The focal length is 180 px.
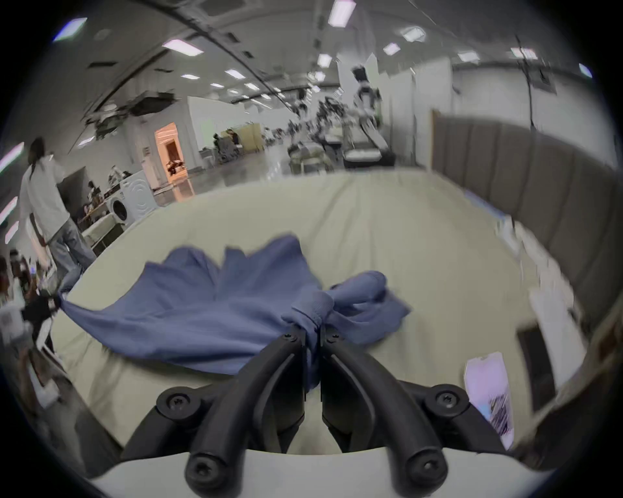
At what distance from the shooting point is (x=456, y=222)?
35.3 cm

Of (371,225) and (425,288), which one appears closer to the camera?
(425,288)

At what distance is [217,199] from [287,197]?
0.363 metres

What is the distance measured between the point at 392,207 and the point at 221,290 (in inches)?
16.97

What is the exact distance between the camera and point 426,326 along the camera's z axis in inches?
7.65

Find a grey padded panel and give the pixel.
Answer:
(539, 175)

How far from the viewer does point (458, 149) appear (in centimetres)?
56.7

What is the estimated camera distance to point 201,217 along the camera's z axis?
1.961 feet

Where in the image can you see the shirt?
(219, 302)

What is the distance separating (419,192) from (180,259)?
0.705 metres

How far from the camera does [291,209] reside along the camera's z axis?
1.674 feet

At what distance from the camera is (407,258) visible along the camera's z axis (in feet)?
0.967

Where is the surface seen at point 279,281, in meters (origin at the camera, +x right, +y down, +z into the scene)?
(-0.049, 0.050, 0.282)

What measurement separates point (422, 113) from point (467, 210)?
9.542 ft

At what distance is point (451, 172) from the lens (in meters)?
0.666

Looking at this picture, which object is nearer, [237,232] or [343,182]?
[237,232]

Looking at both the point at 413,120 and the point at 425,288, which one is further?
the point at 413,120

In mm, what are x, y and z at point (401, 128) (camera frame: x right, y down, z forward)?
(1759, -2350, 2827)

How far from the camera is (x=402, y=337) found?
0.193 m
